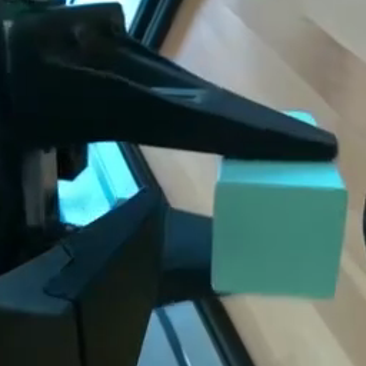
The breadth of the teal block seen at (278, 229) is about 2.9 centimeters.
